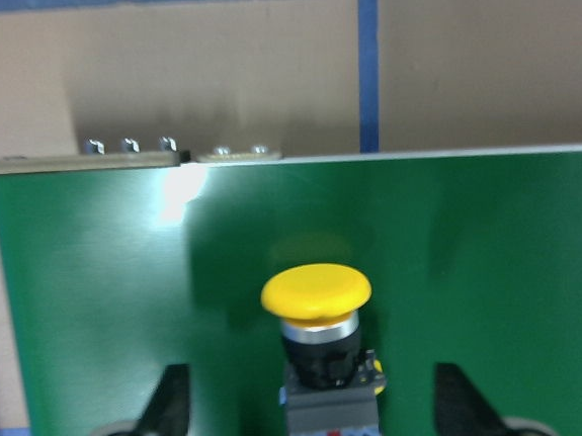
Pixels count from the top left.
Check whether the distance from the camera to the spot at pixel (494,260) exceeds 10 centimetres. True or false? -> True
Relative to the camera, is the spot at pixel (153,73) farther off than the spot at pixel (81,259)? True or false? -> True
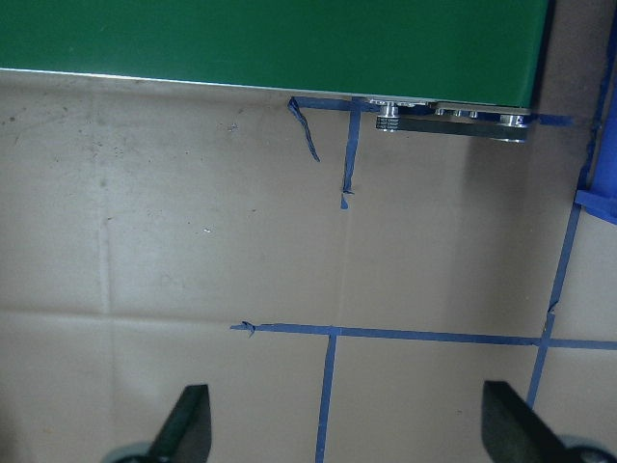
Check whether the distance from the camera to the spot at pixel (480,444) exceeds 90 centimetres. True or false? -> False
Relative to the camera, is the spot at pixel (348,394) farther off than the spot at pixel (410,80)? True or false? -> True
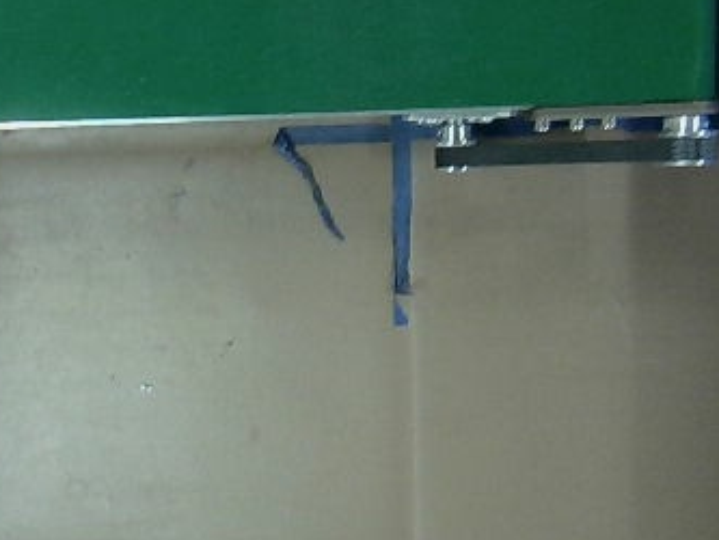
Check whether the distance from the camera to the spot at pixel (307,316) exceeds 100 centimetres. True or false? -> False
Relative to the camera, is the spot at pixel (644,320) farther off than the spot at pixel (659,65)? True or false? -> True
